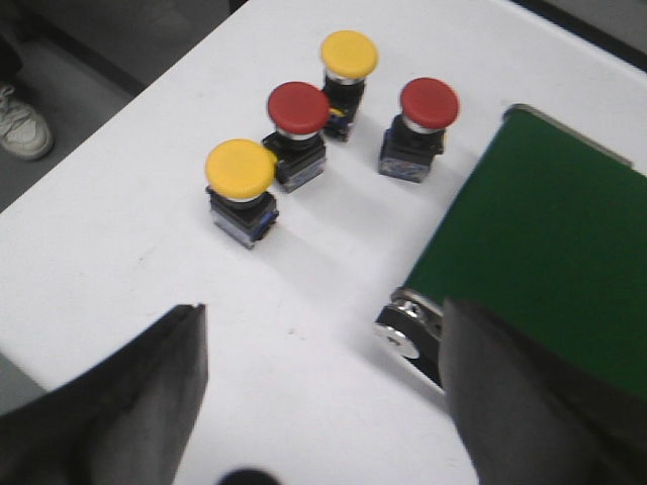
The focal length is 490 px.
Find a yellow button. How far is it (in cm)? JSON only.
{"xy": [349, 55], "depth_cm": 32.3}
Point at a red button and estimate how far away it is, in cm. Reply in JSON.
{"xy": [297, 106], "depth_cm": 29.9}
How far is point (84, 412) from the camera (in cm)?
7.0
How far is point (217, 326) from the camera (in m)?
0.31
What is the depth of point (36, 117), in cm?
114.4
